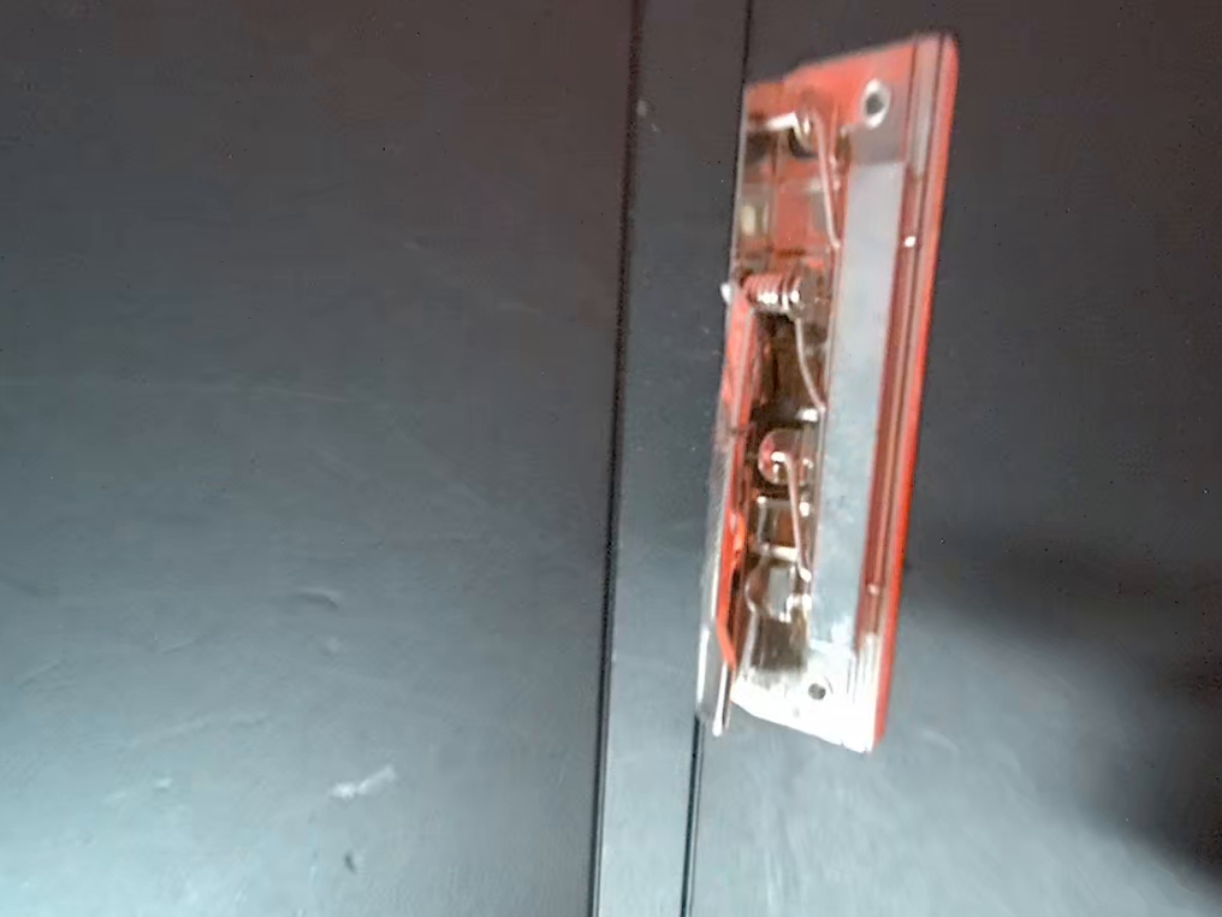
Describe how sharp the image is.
The image is soft and somewhat blurry, with little fine detail.
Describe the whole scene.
A red and clear plastic object with metal springs and a silvery strip inside sits toward the right on a dark grey surface. Two dark seams run from top to bottom through the surface, with a narrow strip between them. The surface has a few scuffs and pale marks.
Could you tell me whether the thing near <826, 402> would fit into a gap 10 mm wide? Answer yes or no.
no
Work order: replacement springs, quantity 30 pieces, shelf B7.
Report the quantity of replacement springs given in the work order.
The work order lists 30 pieces.
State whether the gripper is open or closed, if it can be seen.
No gripper fingers or jaws are clearly visible, so it can't be told whether the gripper is open or closed.
